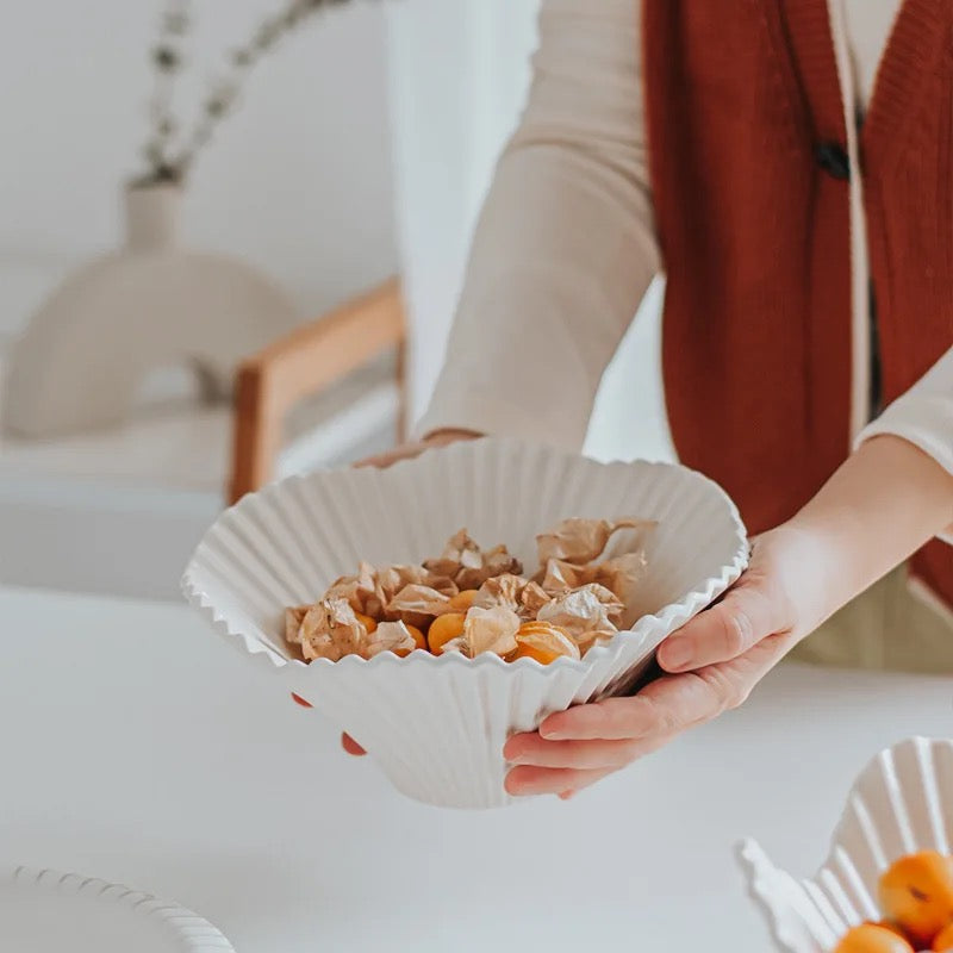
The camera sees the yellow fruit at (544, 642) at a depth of 1.0 meters.
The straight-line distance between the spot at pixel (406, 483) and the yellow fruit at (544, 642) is 0.2 meters.
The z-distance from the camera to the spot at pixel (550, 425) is 1.4 meters.
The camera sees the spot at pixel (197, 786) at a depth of 1.2 meters.
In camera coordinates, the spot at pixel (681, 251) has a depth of 1.5 meters.
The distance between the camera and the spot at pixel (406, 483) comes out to 1.3 meters.
